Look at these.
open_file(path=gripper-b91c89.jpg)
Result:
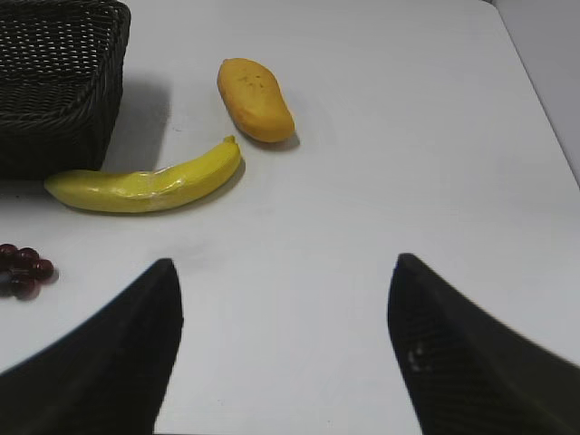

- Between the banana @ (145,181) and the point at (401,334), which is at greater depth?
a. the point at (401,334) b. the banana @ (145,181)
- b
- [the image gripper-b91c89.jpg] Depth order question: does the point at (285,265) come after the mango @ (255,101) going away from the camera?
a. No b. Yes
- a
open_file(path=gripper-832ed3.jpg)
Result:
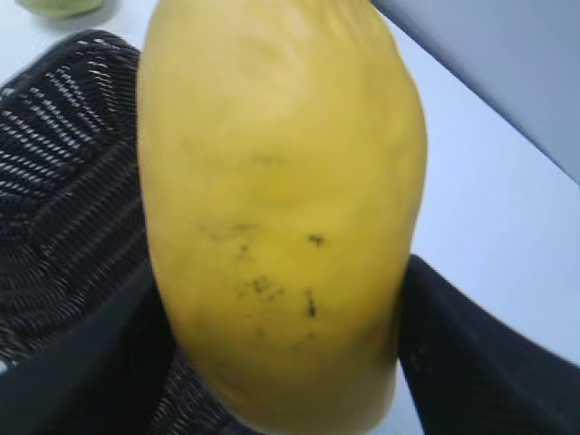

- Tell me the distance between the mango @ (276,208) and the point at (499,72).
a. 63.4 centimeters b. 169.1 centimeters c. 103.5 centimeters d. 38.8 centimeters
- d
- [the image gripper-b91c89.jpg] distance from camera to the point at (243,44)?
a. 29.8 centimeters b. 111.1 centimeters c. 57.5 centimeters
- c
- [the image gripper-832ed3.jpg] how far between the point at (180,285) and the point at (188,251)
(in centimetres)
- 0.9 centimeters.
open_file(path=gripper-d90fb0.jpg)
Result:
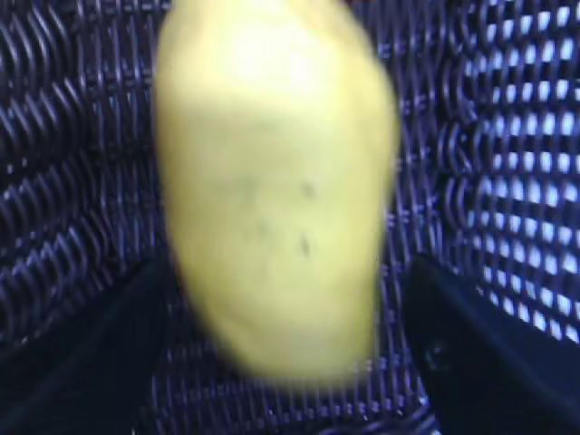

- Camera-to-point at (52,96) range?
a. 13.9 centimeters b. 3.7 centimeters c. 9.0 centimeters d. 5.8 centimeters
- a
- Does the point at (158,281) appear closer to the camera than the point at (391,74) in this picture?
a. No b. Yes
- b
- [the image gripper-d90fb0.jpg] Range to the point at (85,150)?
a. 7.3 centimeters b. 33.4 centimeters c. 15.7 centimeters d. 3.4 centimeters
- c
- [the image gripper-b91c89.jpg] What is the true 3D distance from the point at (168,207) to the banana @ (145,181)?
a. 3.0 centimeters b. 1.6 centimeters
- a
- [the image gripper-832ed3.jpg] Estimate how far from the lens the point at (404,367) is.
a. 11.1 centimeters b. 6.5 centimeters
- a
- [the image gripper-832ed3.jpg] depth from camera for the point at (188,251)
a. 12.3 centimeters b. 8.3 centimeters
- b
